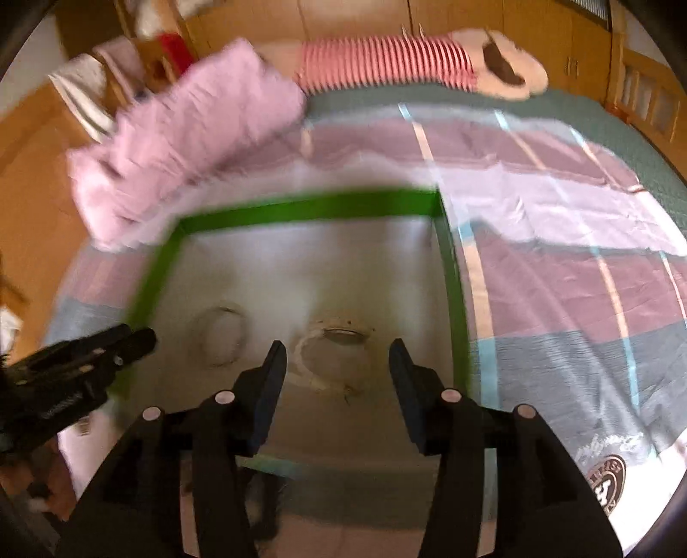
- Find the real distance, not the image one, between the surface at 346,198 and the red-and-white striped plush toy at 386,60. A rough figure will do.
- 67 centimeters
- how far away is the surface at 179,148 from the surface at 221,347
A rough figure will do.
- 38 centimeters
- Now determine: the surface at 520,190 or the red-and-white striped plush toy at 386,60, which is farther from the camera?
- the red-and-white striped plush toy at 386,60
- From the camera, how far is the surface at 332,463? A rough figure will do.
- 16 centimeters
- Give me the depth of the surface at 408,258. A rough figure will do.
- 24 centimeters
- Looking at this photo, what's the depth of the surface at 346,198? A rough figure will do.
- 22 centimeters
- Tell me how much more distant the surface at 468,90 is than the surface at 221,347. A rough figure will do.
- 30 centimeters
